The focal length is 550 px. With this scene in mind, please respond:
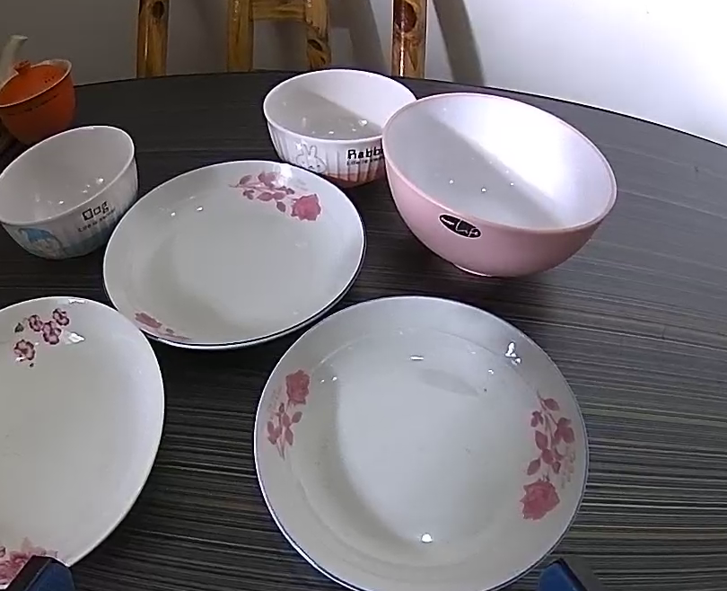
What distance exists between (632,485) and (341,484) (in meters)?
0.17

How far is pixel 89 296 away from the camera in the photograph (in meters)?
0.35

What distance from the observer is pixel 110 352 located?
0.974ft

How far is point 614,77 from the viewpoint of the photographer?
2.152 ft

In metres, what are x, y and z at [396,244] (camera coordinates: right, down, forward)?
(0.023, -0.036, 0.386)

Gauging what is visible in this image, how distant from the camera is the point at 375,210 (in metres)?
0.41

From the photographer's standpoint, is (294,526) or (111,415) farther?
(111,415)

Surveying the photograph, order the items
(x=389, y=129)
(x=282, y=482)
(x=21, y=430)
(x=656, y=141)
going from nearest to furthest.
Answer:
(x=282, y=482)
(x=21, y=430)
(x=389, y=129)
(x=656, y=141)

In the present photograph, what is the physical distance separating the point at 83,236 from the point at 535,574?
1.124ft

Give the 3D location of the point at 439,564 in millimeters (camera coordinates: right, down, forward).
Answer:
(38, 123, 236)

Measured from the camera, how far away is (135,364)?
285 millimetres

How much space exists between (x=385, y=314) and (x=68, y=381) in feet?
0.63

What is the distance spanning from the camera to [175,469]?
272mm

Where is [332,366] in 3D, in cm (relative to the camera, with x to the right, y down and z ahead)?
(-1.7, 3.9, 29.9)

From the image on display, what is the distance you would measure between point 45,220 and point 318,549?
0.26 meters

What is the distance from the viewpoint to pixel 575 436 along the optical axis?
268 mm

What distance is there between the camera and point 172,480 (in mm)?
269

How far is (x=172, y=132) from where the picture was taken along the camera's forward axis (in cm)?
47.6

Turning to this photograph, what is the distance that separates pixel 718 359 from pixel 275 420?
0.31 meters

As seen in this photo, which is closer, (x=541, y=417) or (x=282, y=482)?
(x=282, y=482)

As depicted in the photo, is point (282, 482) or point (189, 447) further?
point (189, 447)

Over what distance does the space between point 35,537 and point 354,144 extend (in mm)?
308

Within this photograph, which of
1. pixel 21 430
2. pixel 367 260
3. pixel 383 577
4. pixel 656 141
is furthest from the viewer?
pixel 656 141
